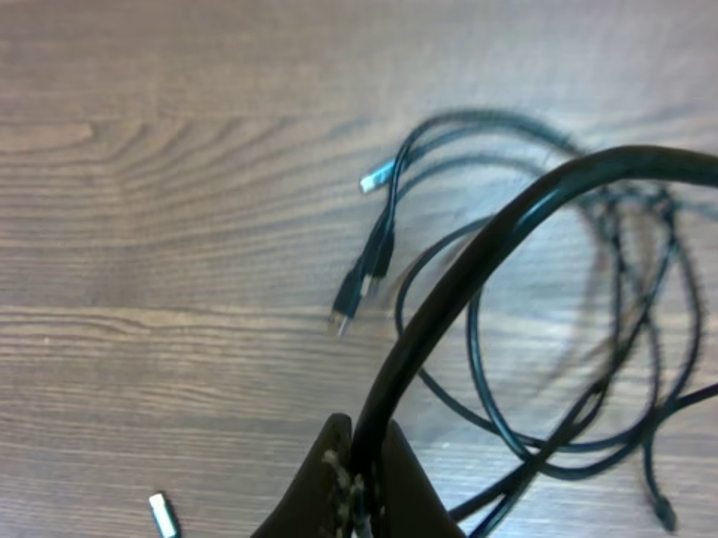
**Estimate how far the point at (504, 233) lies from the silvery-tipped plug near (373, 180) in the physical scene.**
9.0 in

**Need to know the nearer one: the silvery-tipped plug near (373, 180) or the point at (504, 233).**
the point at (504, 233)

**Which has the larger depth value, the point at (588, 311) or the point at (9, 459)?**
the point at (9, 459)

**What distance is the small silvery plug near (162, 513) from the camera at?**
12.7 in

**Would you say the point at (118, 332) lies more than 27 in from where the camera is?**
no

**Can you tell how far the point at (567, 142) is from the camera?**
11.2 in

